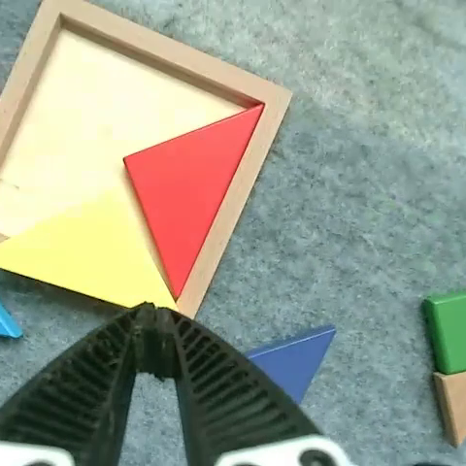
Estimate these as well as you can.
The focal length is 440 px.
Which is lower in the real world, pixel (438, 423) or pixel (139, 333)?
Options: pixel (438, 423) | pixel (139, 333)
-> pixel (438, 423)
